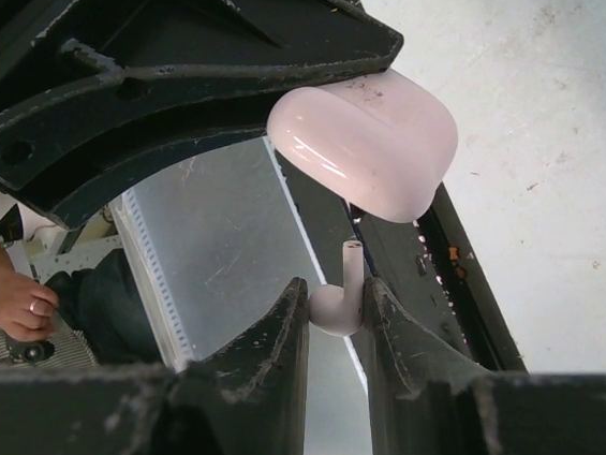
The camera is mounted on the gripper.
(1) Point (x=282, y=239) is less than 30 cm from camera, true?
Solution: No.
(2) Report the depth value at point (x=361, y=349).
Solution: Approx. 40.8 cm.
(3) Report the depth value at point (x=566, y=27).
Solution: Approx. 24.4 cm.
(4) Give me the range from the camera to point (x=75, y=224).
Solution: Approx. 16.4 cm.
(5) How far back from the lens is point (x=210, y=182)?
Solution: Approx. 55.1 cm.
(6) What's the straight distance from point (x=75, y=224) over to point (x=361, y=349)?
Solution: Approx. 29.8 cm.
